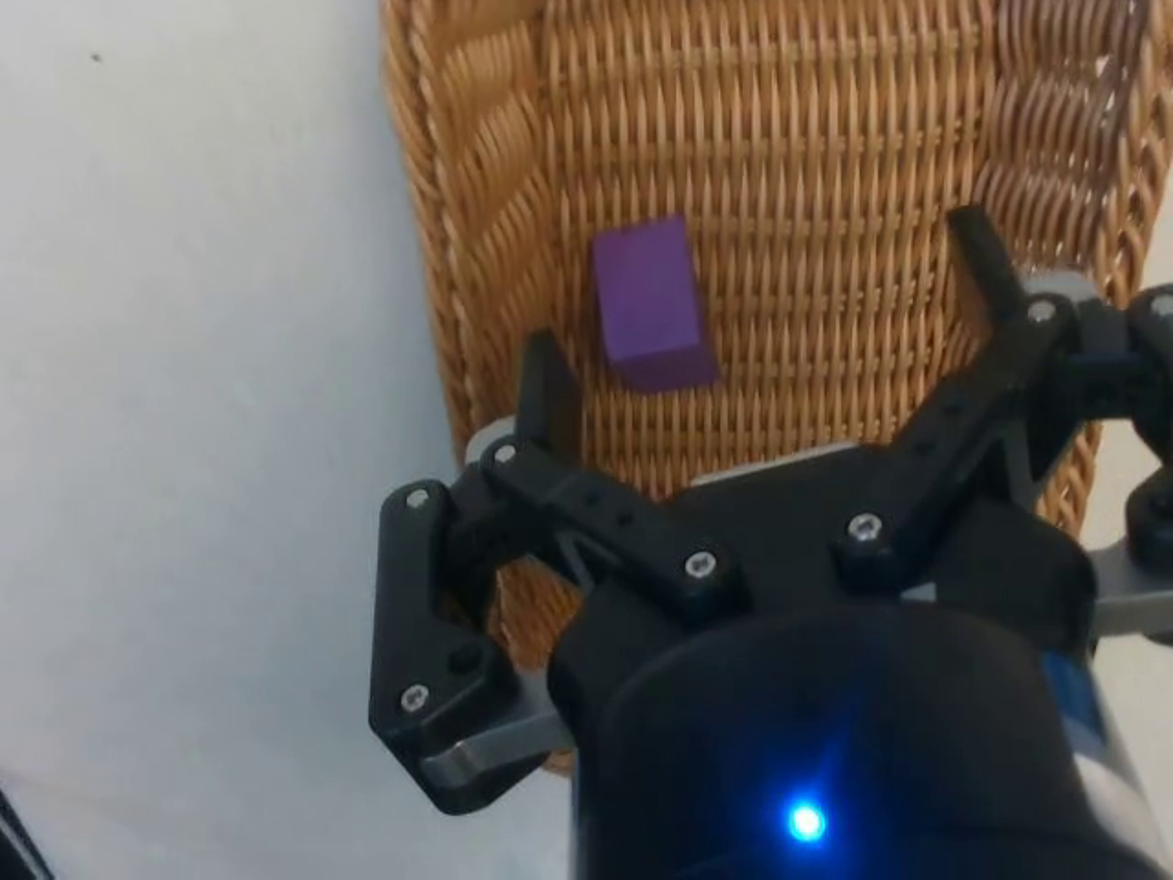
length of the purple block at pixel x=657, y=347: 55 mm
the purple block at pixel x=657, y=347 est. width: 31 mm
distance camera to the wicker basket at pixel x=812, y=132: 328 mm
